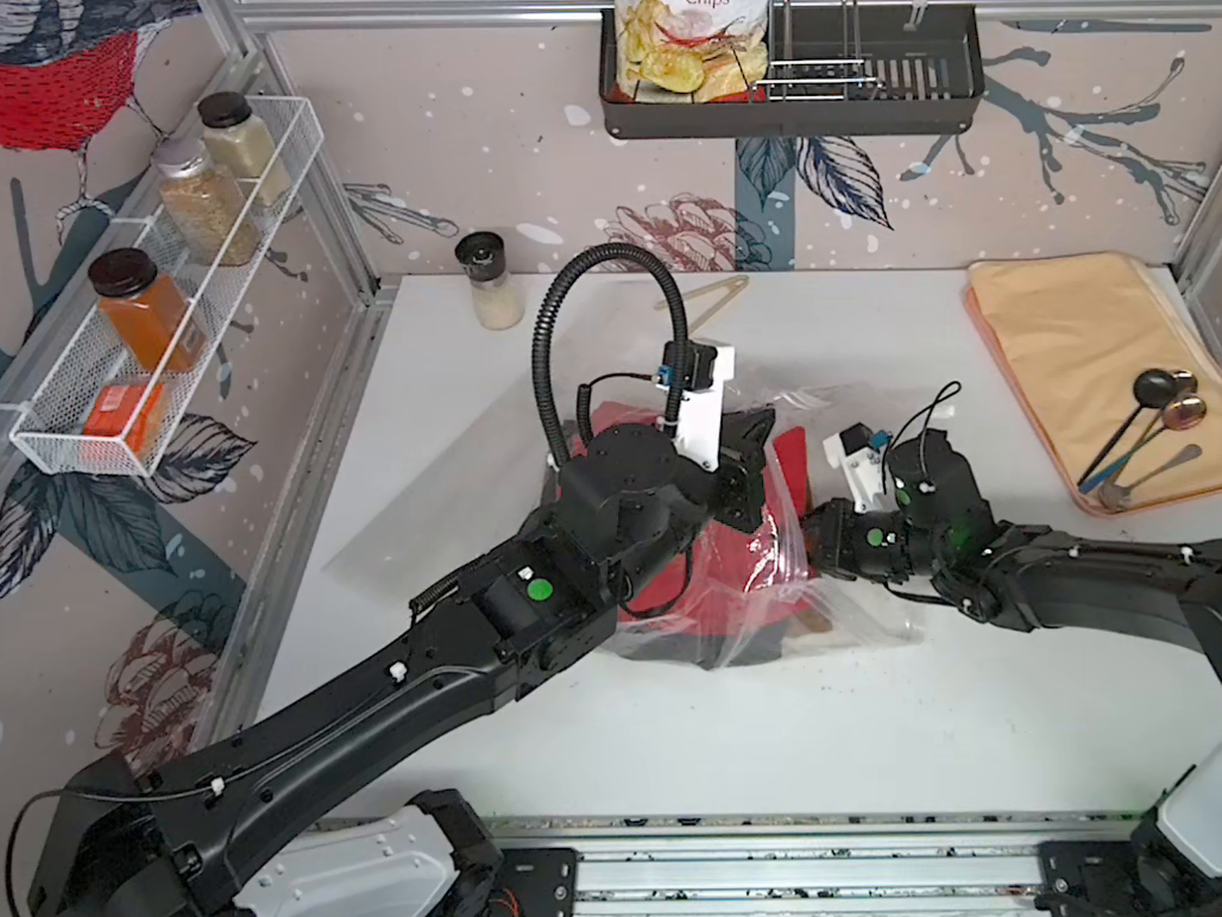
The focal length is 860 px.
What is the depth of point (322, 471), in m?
1.066
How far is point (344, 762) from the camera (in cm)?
44.7
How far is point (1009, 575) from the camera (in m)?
0.663
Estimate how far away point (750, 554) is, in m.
0.757
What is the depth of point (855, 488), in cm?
82.6
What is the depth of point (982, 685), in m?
0.873
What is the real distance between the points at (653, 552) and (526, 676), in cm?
11.4
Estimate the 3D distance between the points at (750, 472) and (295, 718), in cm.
31.1
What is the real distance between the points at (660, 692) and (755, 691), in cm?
9.5
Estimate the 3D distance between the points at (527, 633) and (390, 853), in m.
0.218
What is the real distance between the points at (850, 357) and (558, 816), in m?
0.643
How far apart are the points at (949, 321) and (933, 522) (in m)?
0.514
